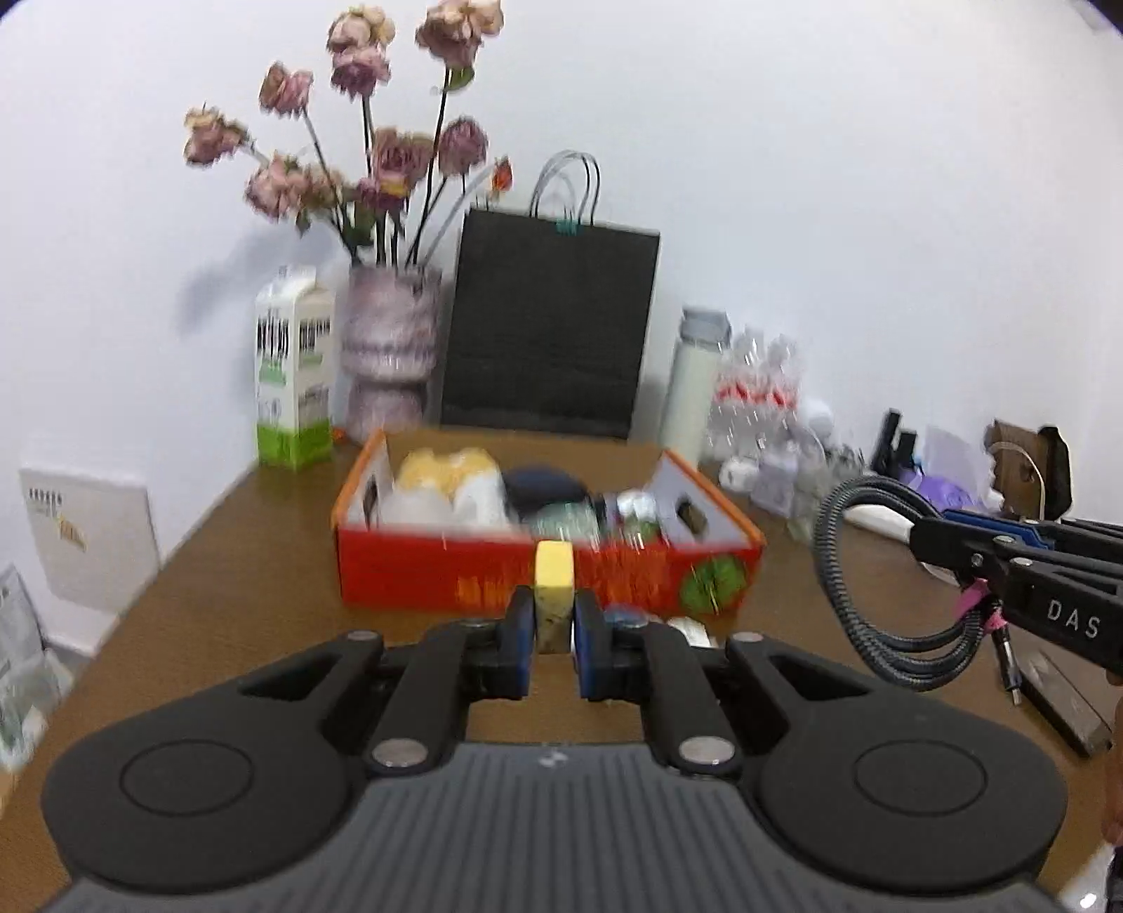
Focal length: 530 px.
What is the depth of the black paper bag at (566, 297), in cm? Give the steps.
Actual size: about 25.0 cm
Endpoints: (455, 280), (650, 310)
Size in the image = sqrt((650 - 455)^2 + (310 - 280)^2) = 197 px
Distance = focal length * actual size / size in the image = 530 * 25.0 / 197 = 67.3 cm
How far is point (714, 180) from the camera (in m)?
0.696
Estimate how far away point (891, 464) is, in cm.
86.4
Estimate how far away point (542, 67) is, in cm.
60.3
